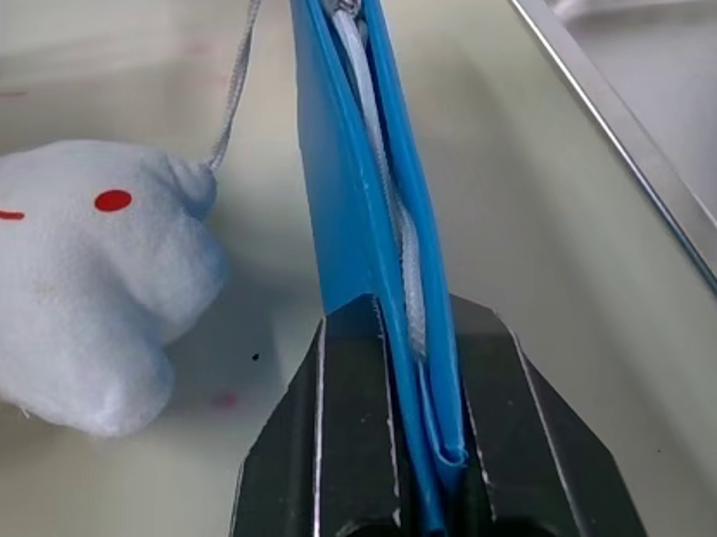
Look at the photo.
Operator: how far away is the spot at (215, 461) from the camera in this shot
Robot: About 15.3 centimeters
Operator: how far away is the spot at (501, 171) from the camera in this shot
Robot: About 21.8 centimeters
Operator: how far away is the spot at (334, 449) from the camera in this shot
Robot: About 6.2 centimeters
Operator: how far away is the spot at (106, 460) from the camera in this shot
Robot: About 15.4 centimeters
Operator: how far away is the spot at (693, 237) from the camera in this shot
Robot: About 17.0 centimeters
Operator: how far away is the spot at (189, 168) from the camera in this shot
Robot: About 16.3 centimeters
